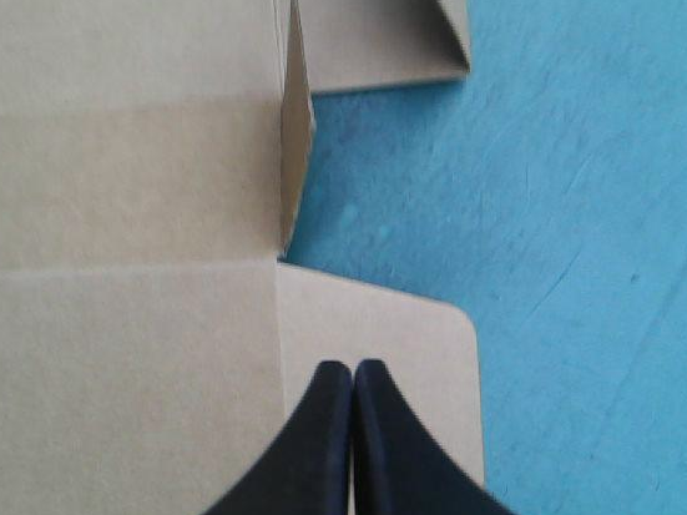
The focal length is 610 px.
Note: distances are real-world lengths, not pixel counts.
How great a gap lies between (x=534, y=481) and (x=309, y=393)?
264mm

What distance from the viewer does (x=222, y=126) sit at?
0.338m

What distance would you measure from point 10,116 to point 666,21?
0.362 metres

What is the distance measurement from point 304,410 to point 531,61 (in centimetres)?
29.5

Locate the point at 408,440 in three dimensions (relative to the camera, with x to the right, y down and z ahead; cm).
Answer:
(0.9, 2.6, 8.9)

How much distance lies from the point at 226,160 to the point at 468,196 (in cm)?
13.4

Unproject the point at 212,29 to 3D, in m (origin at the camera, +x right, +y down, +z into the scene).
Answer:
(-0.073, -0.127, 0.341)

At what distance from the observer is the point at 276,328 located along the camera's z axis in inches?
13.06

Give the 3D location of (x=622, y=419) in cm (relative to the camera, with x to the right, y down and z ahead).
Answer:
(14.6, 8.5, 32.9)

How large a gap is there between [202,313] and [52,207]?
0.100 metres

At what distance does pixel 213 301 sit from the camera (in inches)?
13.06

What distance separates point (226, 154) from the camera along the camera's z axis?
0.337 m

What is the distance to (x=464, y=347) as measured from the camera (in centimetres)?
33.1

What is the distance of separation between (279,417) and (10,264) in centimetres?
16.6

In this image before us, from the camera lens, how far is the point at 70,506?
1.064 feet

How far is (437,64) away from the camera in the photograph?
0.338 metres

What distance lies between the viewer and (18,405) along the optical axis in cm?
32.8

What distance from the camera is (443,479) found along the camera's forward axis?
0.079 metres
